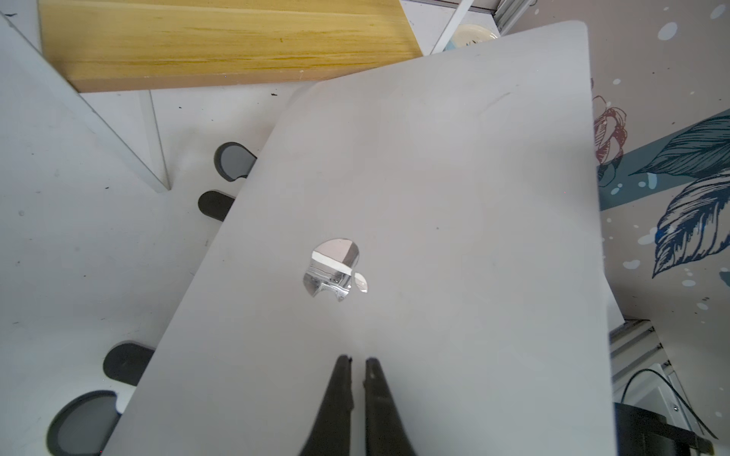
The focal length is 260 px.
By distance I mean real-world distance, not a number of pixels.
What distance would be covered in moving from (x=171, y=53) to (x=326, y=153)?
0.127 m

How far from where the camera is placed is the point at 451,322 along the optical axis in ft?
0.296

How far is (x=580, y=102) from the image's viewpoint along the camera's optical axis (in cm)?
11.0

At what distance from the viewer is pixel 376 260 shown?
0.376ft

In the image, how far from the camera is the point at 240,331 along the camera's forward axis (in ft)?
0.407

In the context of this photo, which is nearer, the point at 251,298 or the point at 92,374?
the point at 251,298

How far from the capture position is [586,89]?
0.111 meters

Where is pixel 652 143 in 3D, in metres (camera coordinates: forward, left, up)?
(0.472, -0.539, 0.136)

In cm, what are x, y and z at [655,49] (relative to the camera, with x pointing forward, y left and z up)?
(45.0, -52.1, 28.5)

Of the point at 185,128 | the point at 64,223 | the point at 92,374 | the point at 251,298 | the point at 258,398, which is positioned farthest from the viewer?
the point at 185,128

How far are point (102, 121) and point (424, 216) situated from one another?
23.6 centimetres

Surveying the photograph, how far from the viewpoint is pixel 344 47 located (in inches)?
8.85

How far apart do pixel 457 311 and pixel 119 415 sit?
0.198 m

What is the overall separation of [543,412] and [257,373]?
103 mm

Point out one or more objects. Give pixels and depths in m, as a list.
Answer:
- laptop lid (435,178): 0.123 m

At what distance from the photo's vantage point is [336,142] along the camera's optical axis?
0.169 m

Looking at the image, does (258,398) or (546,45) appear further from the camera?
(546,45)

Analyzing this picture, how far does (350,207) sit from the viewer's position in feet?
0.450
